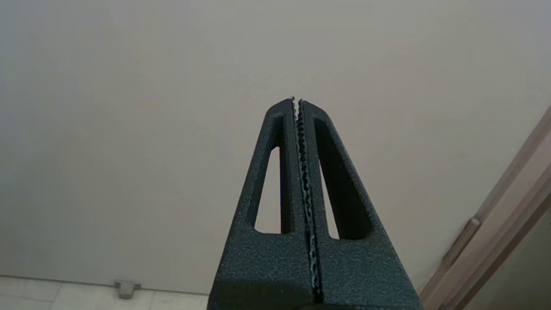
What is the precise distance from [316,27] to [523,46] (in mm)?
248

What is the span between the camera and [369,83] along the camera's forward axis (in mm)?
517

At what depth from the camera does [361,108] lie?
54.3 cm

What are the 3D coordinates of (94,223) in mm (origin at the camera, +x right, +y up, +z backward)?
(-326, -122, -708)

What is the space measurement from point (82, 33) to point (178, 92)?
0.14m

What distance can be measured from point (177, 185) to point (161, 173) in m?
0.03

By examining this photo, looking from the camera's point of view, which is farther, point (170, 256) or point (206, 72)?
point (170, 256)

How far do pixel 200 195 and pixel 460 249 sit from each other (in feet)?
1.51

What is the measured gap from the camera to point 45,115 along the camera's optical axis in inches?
21.87

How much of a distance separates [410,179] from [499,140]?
133 mm

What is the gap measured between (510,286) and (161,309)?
0.67 metres

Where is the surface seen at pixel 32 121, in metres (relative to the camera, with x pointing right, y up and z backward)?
(-0.353, 0.048, -0.562)

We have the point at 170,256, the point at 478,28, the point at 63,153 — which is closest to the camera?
the point at 478,28

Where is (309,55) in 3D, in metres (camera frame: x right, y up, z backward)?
(0.041, 0.122, -0.492)

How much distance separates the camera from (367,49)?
1.596 ft

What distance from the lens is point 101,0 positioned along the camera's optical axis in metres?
0.45

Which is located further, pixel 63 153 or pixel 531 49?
pixel 63 153

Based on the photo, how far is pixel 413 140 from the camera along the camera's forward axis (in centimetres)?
57.8

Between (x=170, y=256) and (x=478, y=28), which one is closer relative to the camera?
(x=478, y=28)

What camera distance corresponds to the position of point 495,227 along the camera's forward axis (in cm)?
67.1

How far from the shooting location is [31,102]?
0.54 m

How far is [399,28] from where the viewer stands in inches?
18.43

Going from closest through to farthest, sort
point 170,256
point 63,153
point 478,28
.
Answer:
1. point 478,28
2. point 63,153
3. point 170,256
